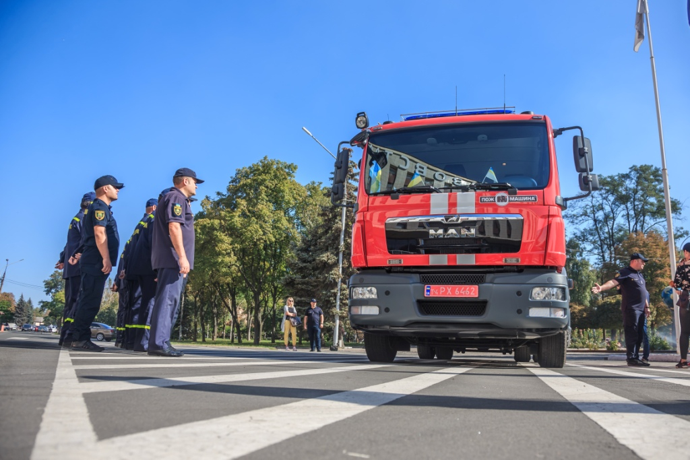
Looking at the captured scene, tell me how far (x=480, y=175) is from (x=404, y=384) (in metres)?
3.66

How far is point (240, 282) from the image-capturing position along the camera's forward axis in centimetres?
4244

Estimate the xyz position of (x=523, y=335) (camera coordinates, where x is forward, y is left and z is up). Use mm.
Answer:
(6492, -2074, -1223)

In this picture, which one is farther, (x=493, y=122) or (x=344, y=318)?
(x=344, y=318)

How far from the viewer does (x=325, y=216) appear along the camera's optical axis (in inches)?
1329

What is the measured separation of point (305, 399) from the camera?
2969 mm

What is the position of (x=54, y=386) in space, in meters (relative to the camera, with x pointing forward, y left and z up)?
(2.87, 1.50, -0.80)

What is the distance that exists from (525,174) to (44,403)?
237 inches

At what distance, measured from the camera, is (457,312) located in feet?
21.9

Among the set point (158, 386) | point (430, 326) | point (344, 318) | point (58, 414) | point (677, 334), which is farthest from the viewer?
point (344, 318)

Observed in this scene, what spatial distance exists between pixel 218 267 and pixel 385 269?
3080 centimetres

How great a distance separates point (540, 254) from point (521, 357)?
3.23 meters

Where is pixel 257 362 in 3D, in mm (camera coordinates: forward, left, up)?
(6559, 1034, -1553)

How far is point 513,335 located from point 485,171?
2074 millimetres

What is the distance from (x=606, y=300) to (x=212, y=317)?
38417 mm

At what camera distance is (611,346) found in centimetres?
2773

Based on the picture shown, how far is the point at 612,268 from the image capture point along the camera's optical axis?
4553 cm

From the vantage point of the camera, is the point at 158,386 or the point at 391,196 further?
the point at 391,196

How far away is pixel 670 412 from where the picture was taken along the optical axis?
3092 mm

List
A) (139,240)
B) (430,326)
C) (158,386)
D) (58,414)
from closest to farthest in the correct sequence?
(58,414) → (158,386) → (430,326) → (139,240)

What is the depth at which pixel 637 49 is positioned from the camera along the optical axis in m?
21.7

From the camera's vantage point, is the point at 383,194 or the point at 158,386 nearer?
the point at 158,386

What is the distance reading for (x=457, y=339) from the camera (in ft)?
24.7
